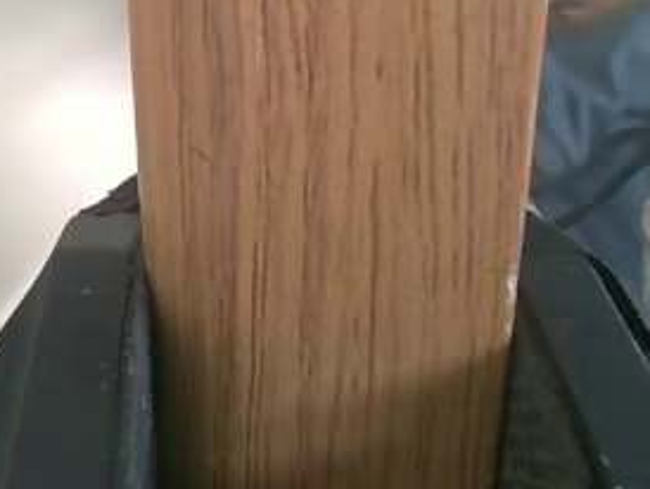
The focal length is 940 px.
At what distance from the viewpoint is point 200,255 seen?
0.07 metres

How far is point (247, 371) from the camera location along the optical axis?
71 millimetres

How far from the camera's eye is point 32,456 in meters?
0.06

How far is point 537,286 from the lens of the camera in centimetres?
7.5

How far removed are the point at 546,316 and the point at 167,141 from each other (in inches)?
1.21

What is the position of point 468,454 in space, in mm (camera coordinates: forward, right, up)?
(76, 11, -16)

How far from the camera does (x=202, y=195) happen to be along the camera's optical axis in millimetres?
67

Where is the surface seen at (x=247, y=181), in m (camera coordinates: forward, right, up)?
(0.066, -0.005, 0.004)

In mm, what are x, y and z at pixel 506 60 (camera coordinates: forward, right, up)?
(66, 13, 13)

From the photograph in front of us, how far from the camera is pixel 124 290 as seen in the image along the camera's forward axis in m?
0.07

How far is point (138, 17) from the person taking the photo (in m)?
0.07

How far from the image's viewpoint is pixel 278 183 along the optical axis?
66 mm

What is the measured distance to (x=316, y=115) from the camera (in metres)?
0.07

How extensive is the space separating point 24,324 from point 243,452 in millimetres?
19

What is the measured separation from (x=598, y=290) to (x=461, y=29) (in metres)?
0.02

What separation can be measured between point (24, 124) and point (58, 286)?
0.18 meters
